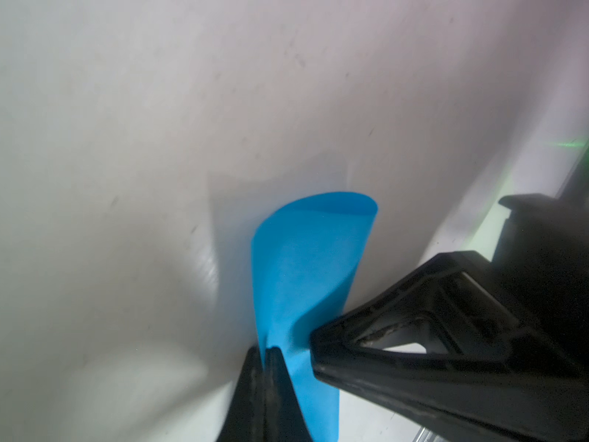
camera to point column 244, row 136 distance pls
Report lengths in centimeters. 6.3 centimeters.
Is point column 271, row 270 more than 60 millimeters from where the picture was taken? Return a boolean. True
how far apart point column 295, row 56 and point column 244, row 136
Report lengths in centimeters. 2.4 centimeters.
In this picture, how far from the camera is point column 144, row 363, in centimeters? 6.8 centimeters.
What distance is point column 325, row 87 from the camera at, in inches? 2.9 inches.
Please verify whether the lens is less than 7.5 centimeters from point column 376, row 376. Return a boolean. False
